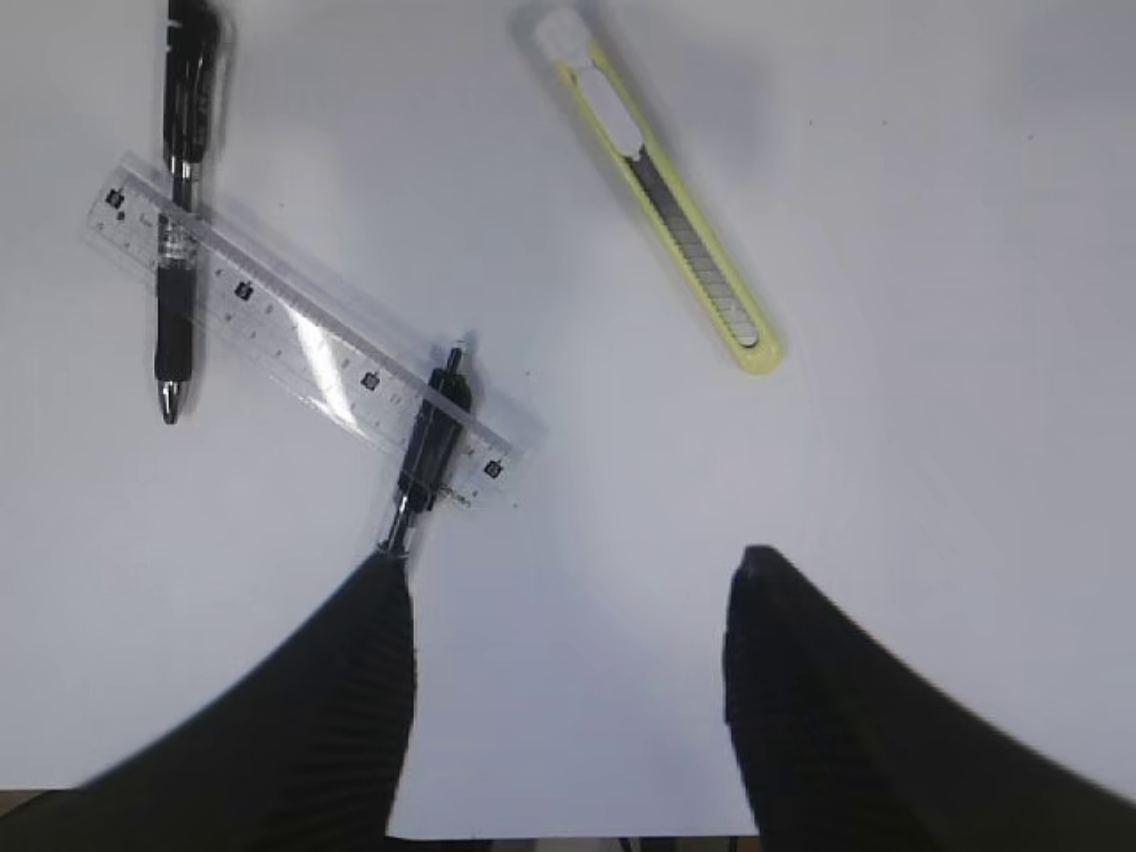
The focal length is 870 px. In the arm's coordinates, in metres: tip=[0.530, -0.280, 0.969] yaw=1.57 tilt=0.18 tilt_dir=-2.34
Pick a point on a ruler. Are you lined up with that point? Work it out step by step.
Ruler: at (300, 348)
Going straight down, the gripper lands at: (619, 313)
Offset right in the picture ≈ -0.104 m
Offset up in the picture ≈ -0.012 m
Picture right, in the arm's axes = (cos(yaw), sin(yaw)) = (cos(1.57), sin(1.57)) = (0.001, 1.000)
Picture up, in the arm's axes = (-sin(yaw), cos(yaw)) = (-1.000, 0.001)
Move = offset right × picture right + offset up × picture up = -0.104 × (0.001, 1.000) + (-0.012) × (-1.000, 0.001) = (0.012, -0.104) m
New position = tip + move = (0.530, -0.280) + (0.012, -0.104) = (0.542, -0.384) m
Distance to move = √(0.012² + (-0.104)²) = 0.105 m
Lined up (within 0.02 m)? 0.105 ≥ 0.02, so no
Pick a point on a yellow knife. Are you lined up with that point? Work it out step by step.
Yellow knife: at (664, 215)
Going straight down, the gripper lands at: (619, 313)
Offset right in the picture ≈ 0.014 m
Offset up in the picture ≈ 0.032 m
Picture right, in the arm's axes = (cos(yaw), sin(yaw)) = (cos(1.57), sin(1.57)) = (0.001, 1.000)
Picture up, in the arm's axes = (-sin(yaw), cos(yaw)) = (-1.000, 0.001)
Move = offset right × picture right + offset up × picture up = 0.014 × (0.001, 1.000) + 0.032 × (-1.000, 0.001) = (-0.032, 0.014) m
New position = tip + move = (0.530, -0.280) + (-0.032, 0.014) = (0.498, -0.266) m
Distance to move = √((-0.032)² + 0.014²) = 0.035 m
Lined up (within 0.02 m)? 0.035 ≥ 0.02, so no
